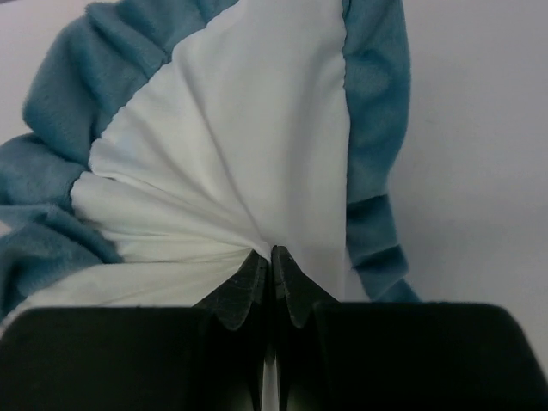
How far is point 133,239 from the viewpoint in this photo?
0.169m

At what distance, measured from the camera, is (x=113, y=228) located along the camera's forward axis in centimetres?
17.4

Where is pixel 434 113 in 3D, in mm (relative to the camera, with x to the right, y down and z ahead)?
(166, -95, 353)

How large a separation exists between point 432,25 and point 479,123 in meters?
0.115

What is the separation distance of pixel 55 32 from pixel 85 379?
492 mm

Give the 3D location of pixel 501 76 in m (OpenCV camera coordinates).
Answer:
(0.235, -0.134, 0.349)

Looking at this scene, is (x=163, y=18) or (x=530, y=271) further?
(x=530, y=271)

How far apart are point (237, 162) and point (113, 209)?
0.220 feet

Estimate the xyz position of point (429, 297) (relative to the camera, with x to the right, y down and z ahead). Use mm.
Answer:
(156, 93, 342)

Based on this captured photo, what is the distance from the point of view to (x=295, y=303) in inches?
3.18

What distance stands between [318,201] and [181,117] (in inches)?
3.45

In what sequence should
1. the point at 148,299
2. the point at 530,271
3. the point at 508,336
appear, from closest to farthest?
1. the point at 508,336
2. the point at 148,299
3. the point at 530,271

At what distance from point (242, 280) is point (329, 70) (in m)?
0.135

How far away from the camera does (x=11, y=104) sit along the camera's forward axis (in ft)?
1.295

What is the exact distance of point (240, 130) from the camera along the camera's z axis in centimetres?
17.7

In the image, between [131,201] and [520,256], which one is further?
[520,256]

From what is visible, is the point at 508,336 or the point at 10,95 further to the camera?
the point at 10,95

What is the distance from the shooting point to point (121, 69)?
200 millimetres

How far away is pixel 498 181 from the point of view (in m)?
0.345

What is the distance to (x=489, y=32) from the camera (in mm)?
352

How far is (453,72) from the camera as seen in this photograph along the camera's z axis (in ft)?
1.159

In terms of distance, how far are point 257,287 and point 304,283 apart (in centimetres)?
1.4

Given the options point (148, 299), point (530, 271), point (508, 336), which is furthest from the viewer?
point (530, 271)
